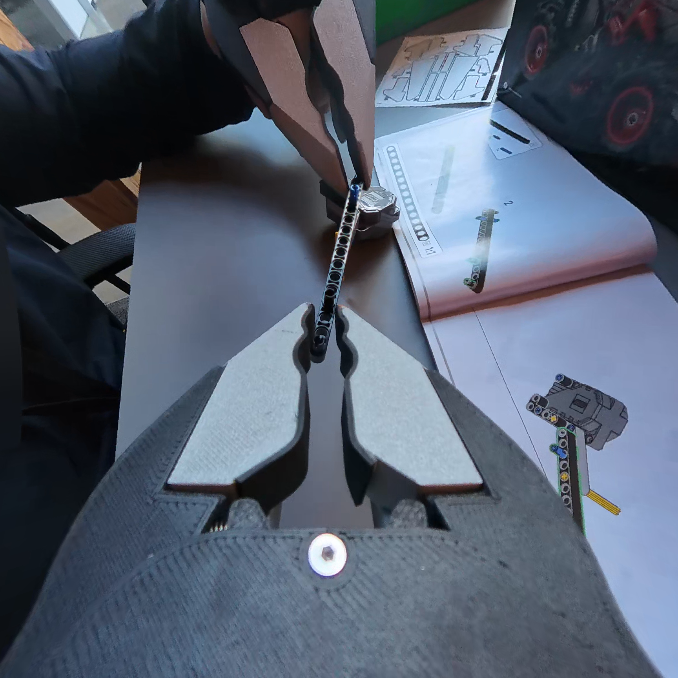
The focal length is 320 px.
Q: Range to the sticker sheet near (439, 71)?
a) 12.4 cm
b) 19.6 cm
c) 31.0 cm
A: c
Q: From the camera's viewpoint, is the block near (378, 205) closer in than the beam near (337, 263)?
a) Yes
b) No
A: b
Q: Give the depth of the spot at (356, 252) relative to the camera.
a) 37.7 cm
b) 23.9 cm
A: b
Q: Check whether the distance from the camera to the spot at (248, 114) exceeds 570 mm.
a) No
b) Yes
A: a
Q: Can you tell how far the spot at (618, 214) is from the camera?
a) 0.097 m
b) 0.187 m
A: b
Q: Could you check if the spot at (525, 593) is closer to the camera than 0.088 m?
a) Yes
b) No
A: a
